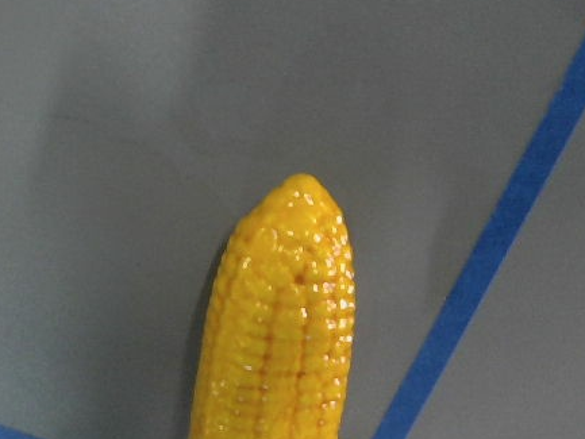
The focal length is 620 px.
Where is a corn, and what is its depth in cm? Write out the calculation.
Position in the image: (276, 358)
Edge pixels: (207, 314), (352, 336)
Span in pixels = √((352 - 207)² + (336 - 314)²) = 147 px
True span ≈ 3.9 cm
Distance from the camera = focal length · true span / span in pixels = 620 · 3.9 / 147 = 16.4 cm
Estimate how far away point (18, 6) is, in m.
0.177
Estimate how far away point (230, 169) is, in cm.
18.5
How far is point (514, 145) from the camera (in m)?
0.179
